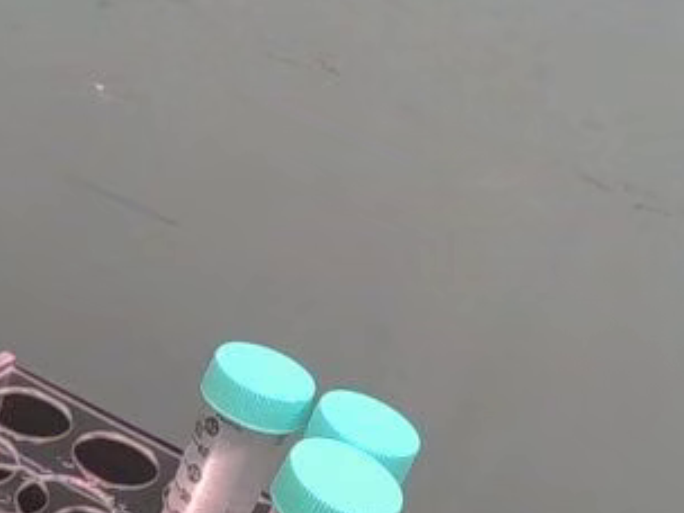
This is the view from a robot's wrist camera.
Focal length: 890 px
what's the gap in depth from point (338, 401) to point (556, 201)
44.6 cm.
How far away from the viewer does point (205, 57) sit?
75.0 cm.
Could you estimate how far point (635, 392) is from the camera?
74.0 cm.
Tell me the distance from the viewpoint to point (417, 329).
76.8 cm.
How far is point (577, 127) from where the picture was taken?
70.1 cm.
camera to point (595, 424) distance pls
75.5 cm.
